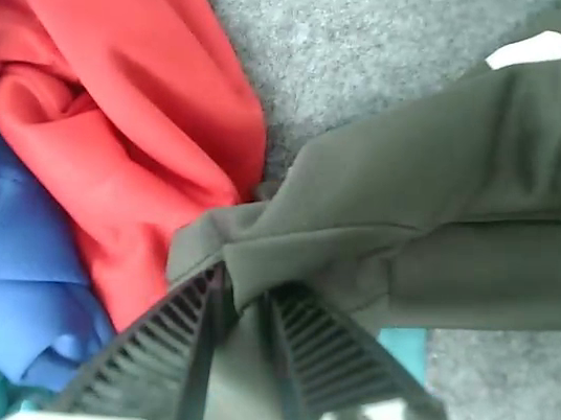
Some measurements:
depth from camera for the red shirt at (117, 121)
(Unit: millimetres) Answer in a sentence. The distance between the lens and the red shirt at (117, 121) is 121mm.
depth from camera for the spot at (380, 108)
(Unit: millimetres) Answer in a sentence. The distance between the lens and the spot at (380, 108) is 168mm.
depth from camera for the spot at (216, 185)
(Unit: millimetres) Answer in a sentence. The distance between the lens and the spot at (216, 185) is 129mm.
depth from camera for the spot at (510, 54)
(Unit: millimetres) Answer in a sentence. The distance between the lens and the spot at (510, 54) is 147mm.
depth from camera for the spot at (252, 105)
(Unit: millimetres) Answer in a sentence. The distance between the lens and the spot at (252, 105) is 157mm.
